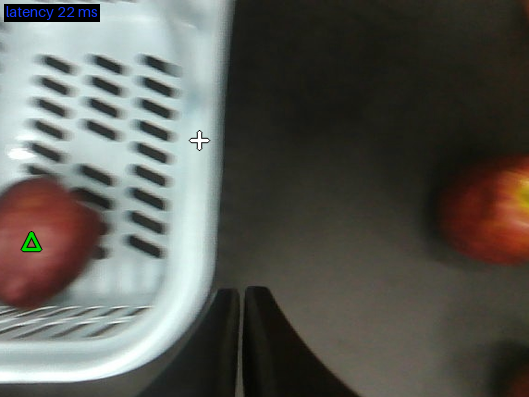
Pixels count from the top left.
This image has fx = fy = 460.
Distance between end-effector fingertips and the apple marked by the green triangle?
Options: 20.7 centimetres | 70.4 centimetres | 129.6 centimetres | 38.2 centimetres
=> 20.7 centimetres
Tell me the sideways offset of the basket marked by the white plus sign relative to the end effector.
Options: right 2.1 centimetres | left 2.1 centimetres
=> left 2.1 centimetres
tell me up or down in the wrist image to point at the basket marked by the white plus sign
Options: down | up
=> up
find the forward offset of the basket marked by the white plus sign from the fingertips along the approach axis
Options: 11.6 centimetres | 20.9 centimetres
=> 11.6 centimetres
